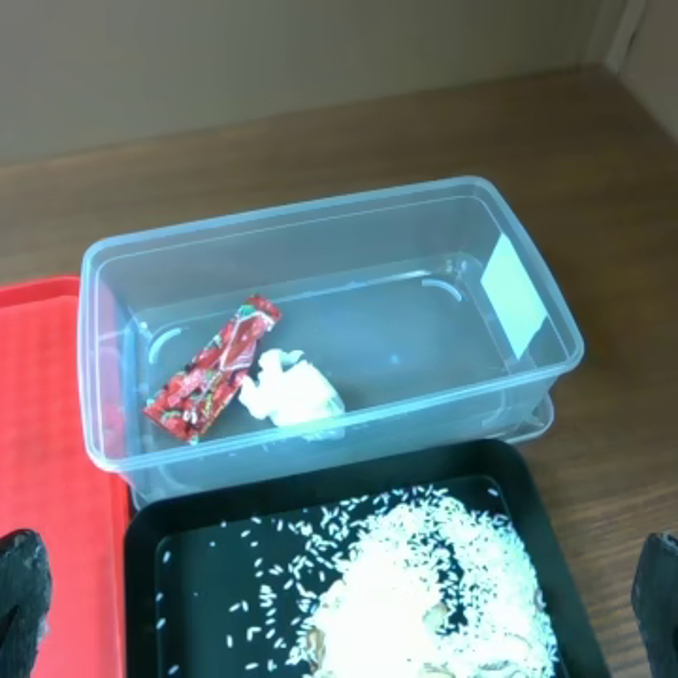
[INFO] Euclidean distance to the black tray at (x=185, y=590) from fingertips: 0.35 m
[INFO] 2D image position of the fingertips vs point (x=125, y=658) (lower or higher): higher
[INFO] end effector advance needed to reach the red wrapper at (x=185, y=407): 0.32 m
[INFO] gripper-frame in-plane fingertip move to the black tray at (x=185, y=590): 0.10 m left, 0.25 m down
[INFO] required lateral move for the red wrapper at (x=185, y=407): left
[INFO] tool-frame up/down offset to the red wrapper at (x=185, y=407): 0.17 m down
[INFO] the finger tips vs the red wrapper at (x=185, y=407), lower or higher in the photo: lower
